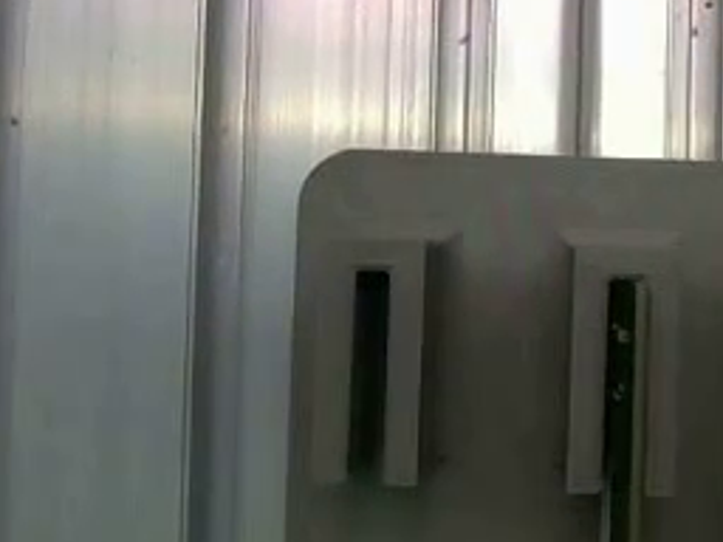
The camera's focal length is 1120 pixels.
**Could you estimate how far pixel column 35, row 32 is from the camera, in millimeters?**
202 millimeters

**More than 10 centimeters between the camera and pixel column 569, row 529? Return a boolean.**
true

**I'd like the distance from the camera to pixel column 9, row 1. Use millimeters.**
206 millimeters

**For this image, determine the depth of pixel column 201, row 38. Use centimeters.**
19.6 centimeters

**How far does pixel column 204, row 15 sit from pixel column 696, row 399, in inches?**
4.1 inches

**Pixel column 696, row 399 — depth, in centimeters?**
17.3 centimeters

